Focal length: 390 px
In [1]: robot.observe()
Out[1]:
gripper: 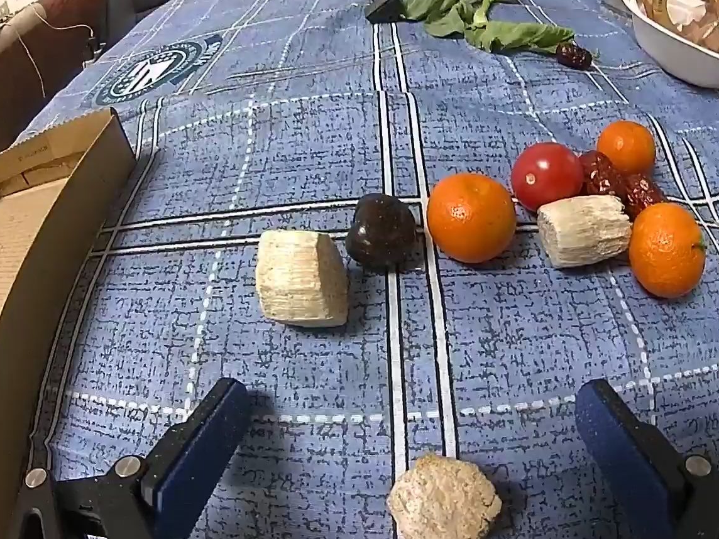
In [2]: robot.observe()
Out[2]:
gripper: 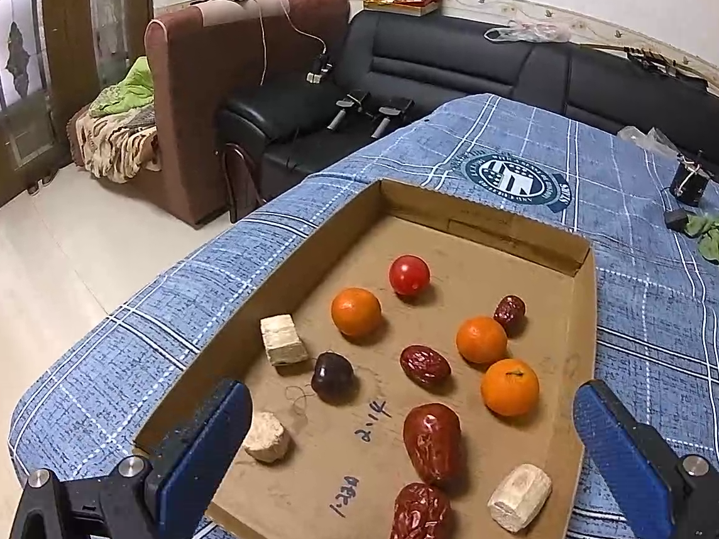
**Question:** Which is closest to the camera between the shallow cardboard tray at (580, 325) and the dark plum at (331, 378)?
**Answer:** The dark plum

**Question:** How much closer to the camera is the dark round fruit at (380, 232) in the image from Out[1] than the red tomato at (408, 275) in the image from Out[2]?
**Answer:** 5.7 in

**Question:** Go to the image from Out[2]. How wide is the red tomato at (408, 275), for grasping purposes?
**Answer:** Roughly 1.2 in

